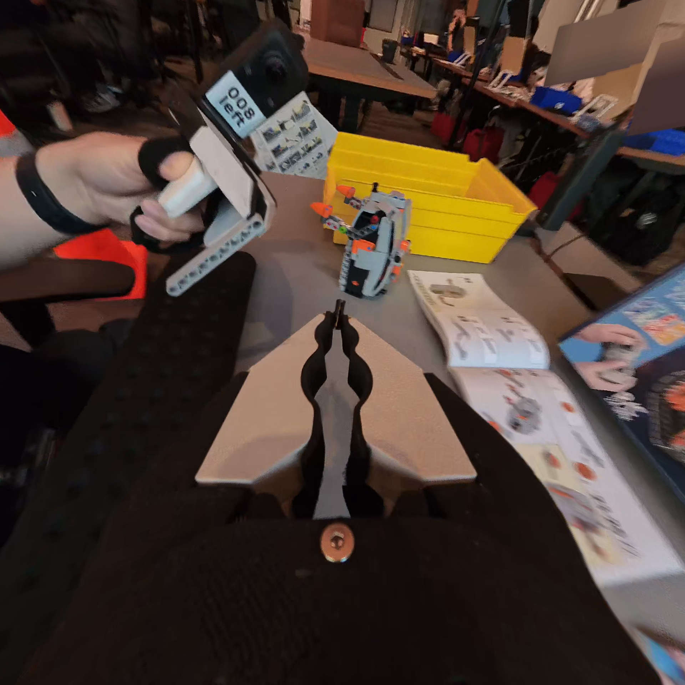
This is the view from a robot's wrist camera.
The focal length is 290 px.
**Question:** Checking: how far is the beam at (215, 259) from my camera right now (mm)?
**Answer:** 166 mm

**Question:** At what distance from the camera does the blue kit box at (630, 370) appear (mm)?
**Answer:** 278 mm

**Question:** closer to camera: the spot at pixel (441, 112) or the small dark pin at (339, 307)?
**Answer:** the small dark pin at (339, 307)

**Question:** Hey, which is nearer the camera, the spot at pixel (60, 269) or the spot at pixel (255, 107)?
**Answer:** the spot at pixel (255, 107)

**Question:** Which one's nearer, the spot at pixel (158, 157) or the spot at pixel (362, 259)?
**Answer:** the spot at pixel (158, 157)

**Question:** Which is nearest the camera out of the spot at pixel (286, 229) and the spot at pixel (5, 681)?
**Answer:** the spot at pixel (5, 681)

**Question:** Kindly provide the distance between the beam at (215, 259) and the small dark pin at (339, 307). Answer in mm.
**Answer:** 80 mm

